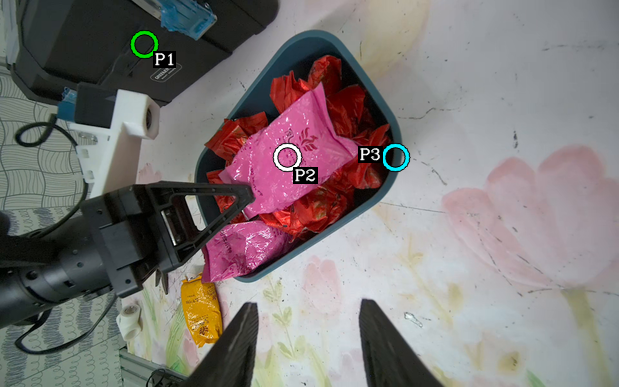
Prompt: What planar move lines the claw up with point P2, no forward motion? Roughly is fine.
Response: left 2 cm; up 3 cm

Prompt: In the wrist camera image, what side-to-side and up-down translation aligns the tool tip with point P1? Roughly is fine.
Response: left 20 cm; up 12 cm

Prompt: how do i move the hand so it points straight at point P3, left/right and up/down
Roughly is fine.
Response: right 6 cm; up 4 cm

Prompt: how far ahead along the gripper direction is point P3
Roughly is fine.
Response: around 9 cm

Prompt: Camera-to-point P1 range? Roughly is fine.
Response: around 27 cm

